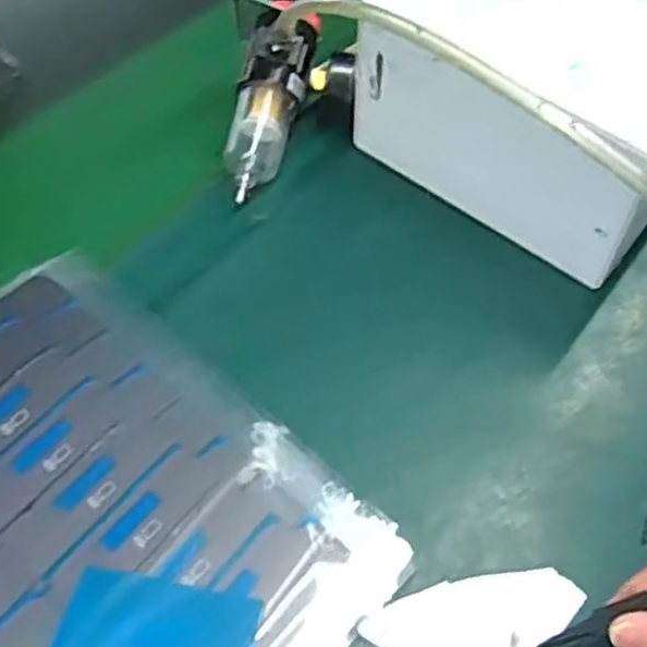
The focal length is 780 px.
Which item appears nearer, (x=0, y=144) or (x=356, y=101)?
(x=356, y=101)

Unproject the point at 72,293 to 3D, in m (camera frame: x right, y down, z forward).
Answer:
(-0.120, -0.015, 0.392)

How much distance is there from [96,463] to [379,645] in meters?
0.138

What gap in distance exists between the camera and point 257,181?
444 millimetres

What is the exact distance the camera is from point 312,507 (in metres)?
0.335

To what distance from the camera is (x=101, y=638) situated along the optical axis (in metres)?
0.303

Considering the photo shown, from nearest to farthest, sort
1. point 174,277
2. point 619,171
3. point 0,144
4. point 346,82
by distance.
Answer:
point 619,171 < point 174,277 < point 346,82 < point 0,144

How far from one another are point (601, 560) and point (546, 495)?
0.037 m

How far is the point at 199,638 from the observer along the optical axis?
30.7 cm

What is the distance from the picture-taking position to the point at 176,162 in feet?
1.915

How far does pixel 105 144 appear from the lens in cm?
55.9

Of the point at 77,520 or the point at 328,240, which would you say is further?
the point at 328,240

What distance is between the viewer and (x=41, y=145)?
1.766 feet

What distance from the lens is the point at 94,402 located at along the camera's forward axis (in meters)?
0.359

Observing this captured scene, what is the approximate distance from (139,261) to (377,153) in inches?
5.96

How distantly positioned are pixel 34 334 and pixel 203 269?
85 mm

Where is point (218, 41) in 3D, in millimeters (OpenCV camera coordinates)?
(-74, -202, 558)

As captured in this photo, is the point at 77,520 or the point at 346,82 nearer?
the point at 77,520

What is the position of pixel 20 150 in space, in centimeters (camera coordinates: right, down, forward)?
(-19.7, -11.4, 53.0)

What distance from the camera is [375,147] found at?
1.495ft

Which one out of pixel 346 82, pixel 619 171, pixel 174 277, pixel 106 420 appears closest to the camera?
pixel 619 171

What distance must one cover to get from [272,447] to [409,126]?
194mm

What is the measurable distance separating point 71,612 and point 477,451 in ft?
0.600
